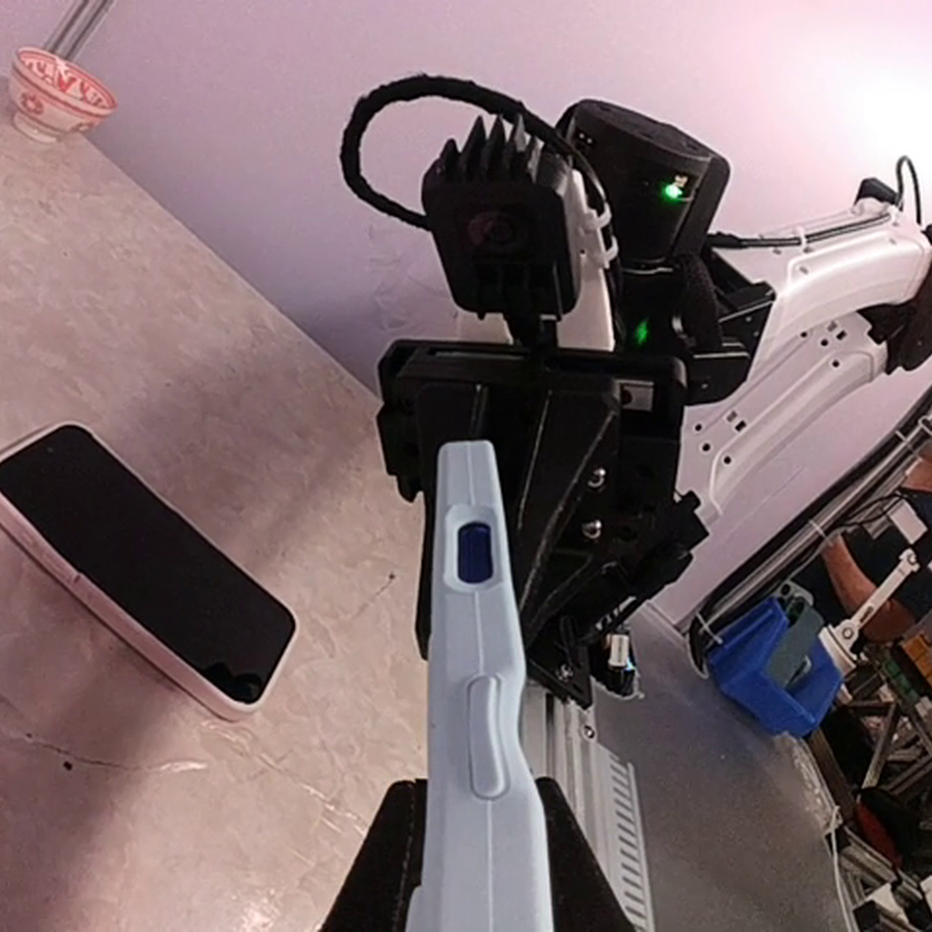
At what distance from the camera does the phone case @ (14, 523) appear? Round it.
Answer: 9 in
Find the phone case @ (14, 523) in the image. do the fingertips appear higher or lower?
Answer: lower
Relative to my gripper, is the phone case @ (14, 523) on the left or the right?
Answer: left
